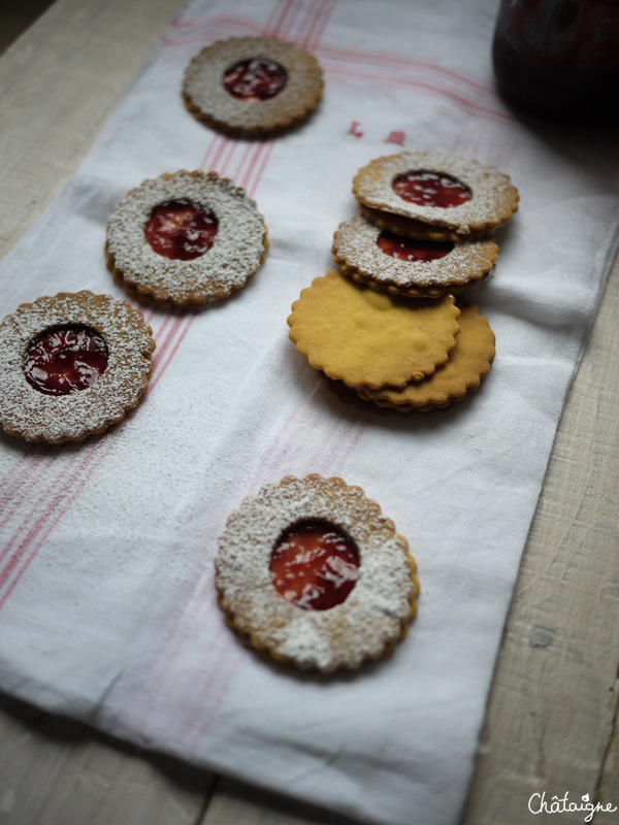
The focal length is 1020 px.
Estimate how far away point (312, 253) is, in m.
0.430
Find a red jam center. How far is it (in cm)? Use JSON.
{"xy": [315, 565], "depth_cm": 35.2}
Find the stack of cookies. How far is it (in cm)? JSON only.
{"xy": [408, 284], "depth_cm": 39.5}
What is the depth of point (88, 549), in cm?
36.0
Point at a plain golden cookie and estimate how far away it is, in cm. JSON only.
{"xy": [370, 331], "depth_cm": 39.2}
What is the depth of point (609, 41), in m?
0.423
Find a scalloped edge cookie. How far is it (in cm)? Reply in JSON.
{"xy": [332, 625], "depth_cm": 33.9}
